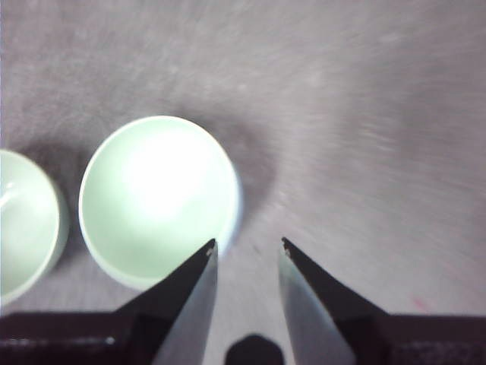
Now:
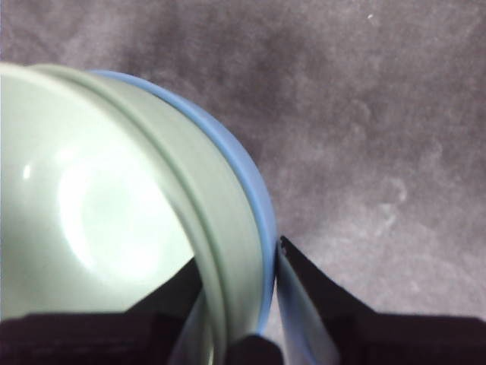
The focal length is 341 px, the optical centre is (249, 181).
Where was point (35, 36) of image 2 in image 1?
[99, 111]
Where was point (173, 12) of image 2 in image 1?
[183, 110]
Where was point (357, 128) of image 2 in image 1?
[266, 168]
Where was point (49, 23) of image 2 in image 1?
[110, 106]
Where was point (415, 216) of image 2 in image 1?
[292, 209]
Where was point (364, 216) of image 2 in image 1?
[270, 210]
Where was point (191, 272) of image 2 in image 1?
on the gripper
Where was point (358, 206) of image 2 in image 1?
[267, 205]
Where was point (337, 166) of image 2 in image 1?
[258, 185]
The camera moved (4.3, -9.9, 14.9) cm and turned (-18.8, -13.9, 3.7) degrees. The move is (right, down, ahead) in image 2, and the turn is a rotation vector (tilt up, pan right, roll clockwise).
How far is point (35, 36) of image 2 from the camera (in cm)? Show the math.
In image 1: (99, 111)
Lens distortion: small
With the camera's turn undone = (99, 111) rotated by (18.8, 13.9, -3.7) degrees = (170, 0)
Parallax in x = 170 - 35 = 135 px
Pixels from centre = 170 - 249 = -79 px
Depth = (focal length * move right - pixels from centre * move ahead) / parallax = (341 * 4.3 - (-79) * 14.9) / 135 = (1466.3 - (-1177.1)) / 135 = 2643.4 / 135 = 19.6 cm
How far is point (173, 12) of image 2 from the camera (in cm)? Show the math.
In image 1: (183, 110)
Lens distortion: small
With the camera's turn undone = (183, 110) rotated by (18.8, 13.9, -3.7) degrees = (255, -15)
Parallax in x = 255 - 173 = 82 px
Pixels from centre = 255 - 249 = 6 px
Depth = (focal length * move right - pixels from centre * move ahead) / parallax = (341 * 4.3 - 6 * 14.9) / 82 = (1466.3 - 89.4) / 82 = 1376.9 / 82 = 16.8 cm
